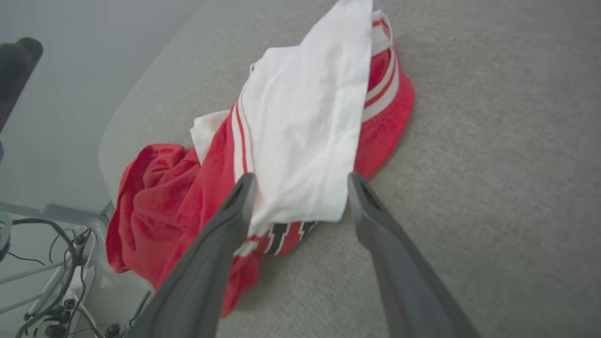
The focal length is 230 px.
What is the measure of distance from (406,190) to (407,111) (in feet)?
0.17

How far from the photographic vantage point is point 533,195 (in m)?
0.12

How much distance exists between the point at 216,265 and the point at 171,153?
175mm

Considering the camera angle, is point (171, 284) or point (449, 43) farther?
point (449, 43)

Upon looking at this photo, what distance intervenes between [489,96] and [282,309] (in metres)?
0.19

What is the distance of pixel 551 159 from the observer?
118 mm

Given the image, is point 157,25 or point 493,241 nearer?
point 493,241

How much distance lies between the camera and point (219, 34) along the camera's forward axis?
311 millimetres

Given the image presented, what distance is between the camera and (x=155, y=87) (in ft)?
1.06

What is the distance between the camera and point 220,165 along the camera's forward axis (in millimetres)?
163

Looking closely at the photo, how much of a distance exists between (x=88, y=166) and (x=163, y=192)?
34.59 inches

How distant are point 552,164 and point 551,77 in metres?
0.06

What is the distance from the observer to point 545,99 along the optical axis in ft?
0.42

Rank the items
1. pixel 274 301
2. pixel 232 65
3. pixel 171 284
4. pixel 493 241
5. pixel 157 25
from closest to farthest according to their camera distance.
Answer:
pixel 171 284, pixel 493 241, pixel 274 301, pixel 232 65, pixel 157 25

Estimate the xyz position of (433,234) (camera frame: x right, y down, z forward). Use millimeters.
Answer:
(74, 38, 126)

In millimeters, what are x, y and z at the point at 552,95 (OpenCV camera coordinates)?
(151, -43, 129)

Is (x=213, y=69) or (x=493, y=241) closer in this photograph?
(x=493, y=241)

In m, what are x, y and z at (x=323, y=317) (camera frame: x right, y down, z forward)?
(0.014, 0.090, 0.136)

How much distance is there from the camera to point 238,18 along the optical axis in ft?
1.01

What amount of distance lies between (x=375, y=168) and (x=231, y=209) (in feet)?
0.32

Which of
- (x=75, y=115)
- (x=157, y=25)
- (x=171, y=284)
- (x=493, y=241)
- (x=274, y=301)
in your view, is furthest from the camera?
(x=75, y=115)

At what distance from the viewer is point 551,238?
106 mm

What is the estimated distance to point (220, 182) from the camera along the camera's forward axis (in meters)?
0.16
